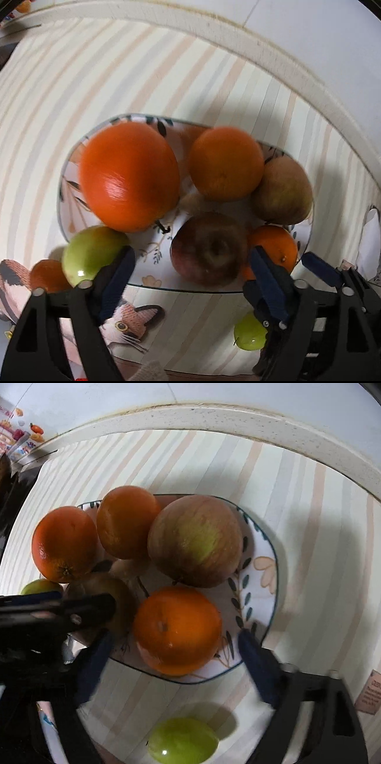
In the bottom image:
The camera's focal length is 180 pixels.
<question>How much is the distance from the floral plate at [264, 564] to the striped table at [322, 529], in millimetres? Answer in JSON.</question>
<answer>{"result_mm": 87}</answer>
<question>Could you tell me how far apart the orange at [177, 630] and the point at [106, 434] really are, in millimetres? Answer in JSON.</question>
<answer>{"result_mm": 389}</answer>
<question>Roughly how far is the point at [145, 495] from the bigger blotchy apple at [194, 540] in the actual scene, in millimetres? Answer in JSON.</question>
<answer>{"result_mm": 62}</answer>
